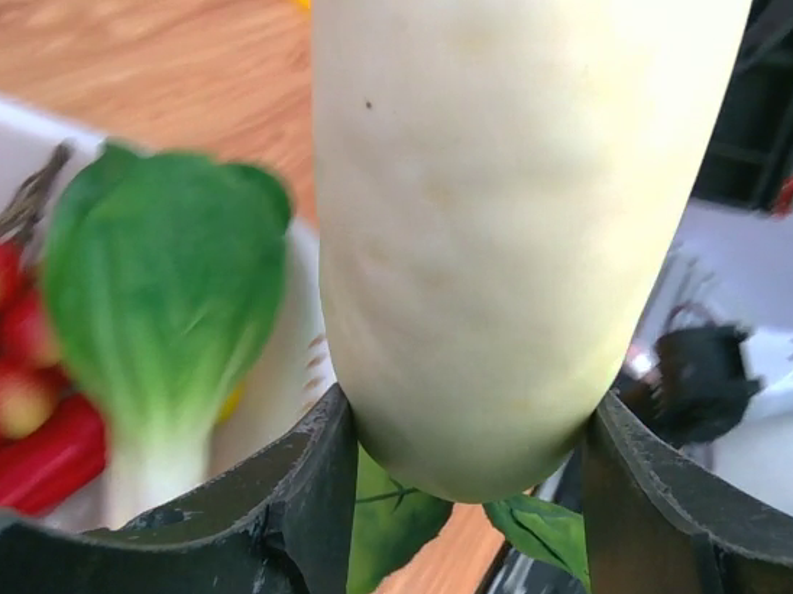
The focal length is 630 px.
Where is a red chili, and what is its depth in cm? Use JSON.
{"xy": [25, 479], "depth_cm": 31.1}
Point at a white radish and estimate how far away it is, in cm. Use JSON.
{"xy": [518, 90], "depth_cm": 7.5}
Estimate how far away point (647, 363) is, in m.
0.655
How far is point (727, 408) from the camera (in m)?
0.492
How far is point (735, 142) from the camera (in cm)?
27.2
